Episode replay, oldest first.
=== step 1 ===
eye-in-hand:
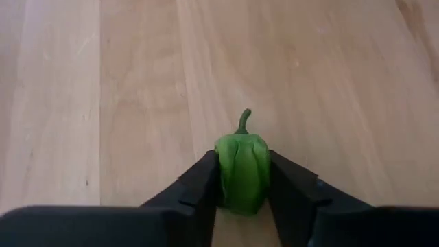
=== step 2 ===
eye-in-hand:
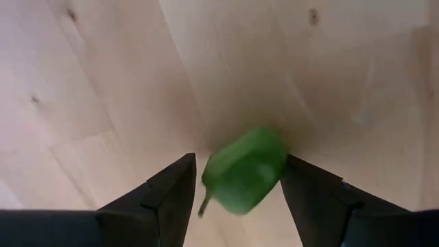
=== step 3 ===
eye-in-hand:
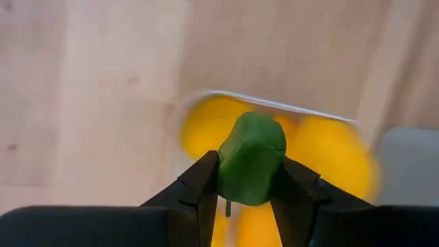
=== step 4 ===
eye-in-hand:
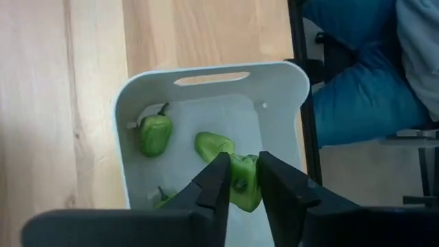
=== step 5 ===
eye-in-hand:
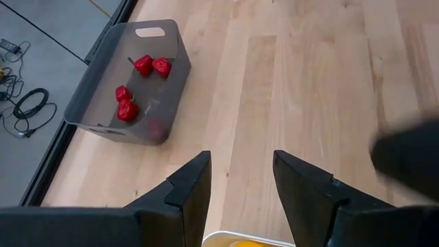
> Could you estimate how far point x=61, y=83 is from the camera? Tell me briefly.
Somewhere near 187 cm.
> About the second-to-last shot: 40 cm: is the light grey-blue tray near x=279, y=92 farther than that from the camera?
no
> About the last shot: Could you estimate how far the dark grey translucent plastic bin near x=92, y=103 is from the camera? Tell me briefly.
It's about 36 cm away.
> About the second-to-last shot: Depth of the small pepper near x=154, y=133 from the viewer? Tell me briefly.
Looks like 18 cm.
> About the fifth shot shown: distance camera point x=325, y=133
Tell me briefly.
Close to 30 cm.
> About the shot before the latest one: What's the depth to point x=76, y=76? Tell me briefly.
Approximately 19 cm.
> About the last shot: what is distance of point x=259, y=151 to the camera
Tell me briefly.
Roughly 31 cm from the viewpoint.
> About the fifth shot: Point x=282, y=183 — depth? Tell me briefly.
It's roughly 9 cm from the lens.
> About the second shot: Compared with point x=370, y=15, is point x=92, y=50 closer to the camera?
no
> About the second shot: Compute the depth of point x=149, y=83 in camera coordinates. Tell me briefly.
Around 10 cm.
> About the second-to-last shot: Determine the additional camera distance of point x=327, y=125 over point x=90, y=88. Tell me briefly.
It's 39 cm deeper.
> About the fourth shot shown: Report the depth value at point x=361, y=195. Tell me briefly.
About 137 cm.
